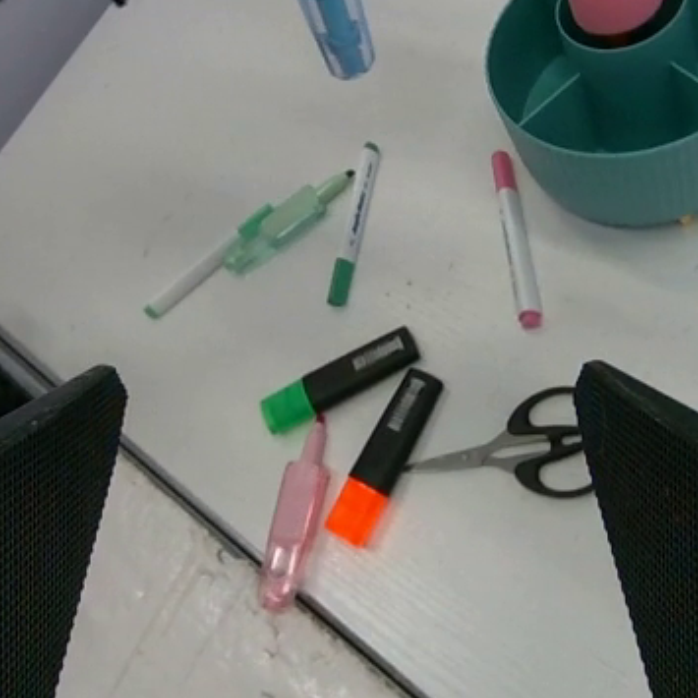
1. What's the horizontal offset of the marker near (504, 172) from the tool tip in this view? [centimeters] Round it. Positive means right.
+10
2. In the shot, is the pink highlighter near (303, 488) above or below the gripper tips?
below
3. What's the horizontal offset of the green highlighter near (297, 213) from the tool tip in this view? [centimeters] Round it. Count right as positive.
-4
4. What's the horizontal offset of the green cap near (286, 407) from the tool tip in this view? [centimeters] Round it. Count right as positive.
-4
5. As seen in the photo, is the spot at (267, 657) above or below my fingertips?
below
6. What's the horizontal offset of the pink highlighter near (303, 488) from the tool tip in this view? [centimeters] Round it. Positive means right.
-3
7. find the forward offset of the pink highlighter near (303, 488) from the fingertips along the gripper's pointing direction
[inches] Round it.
4
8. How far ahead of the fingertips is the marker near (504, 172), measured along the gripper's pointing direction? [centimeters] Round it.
28
